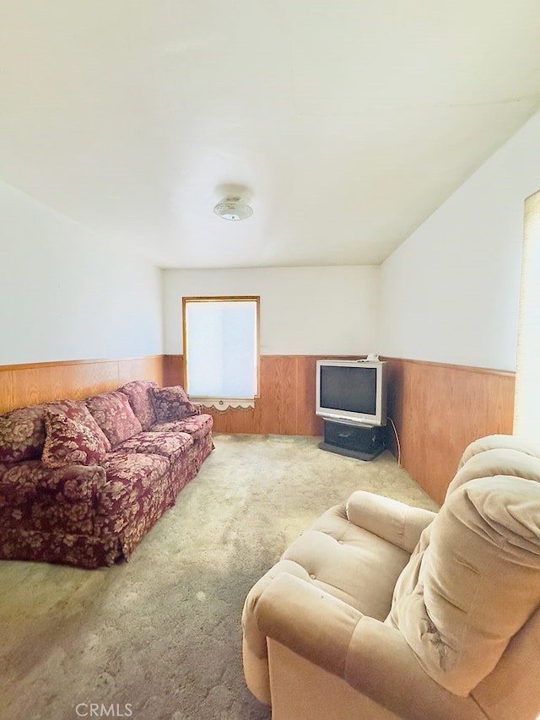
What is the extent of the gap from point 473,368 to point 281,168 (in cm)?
173

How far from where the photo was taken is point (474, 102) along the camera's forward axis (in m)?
1.38

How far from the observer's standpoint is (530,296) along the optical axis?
146 centimetres

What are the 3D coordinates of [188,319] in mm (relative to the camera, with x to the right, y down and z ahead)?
(-1204, -599, 4598)

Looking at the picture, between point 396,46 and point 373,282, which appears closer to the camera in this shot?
point 396,46

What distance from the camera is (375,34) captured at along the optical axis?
1087 millimetres

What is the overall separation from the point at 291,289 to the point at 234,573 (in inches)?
136

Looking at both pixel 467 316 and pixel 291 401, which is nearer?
pixel 467 316

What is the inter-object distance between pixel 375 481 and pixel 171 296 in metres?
3.62

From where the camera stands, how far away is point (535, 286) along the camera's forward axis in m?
1.44

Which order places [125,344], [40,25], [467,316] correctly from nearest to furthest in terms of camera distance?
[40,25] → [467,316] → [125,344]

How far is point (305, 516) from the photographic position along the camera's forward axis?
7.62ft

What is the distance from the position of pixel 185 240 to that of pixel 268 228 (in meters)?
0.94

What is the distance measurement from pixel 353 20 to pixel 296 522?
261 centimetres

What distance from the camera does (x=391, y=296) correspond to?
3.69m

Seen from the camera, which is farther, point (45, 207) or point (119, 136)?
point (45, 207)

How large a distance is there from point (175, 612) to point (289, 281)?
376cm

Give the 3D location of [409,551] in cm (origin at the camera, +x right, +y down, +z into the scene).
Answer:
(60, 82, 133)

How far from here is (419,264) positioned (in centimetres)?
283

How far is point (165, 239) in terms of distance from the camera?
326 cm

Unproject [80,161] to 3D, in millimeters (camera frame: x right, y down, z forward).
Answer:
(-1129, -1182, 1853)

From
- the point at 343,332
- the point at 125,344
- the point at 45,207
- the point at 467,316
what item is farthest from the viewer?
the point at 343,332

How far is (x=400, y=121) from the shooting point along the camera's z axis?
1.51 meters
